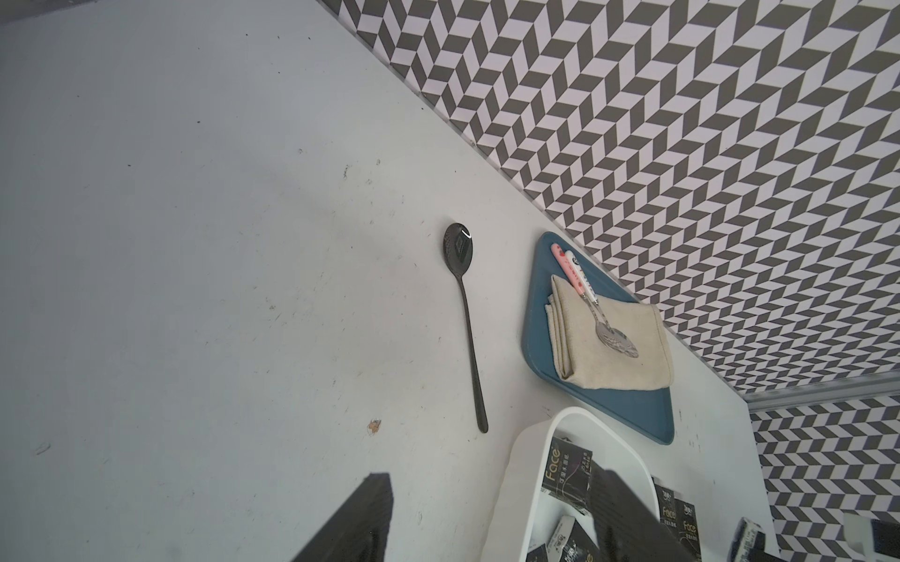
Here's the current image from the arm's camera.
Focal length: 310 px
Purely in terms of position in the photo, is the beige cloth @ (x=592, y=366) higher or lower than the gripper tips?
higher

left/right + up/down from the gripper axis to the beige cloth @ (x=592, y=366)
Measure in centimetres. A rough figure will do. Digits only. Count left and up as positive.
-16, -18

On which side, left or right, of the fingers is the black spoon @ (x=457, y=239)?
left

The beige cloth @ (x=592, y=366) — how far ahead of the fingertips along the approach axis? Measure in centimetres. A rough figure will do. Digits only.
27

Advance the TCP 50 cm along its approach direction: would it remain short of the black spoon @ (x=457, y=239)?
nope

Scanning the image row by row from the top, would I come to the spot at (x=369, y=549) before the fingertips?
nope

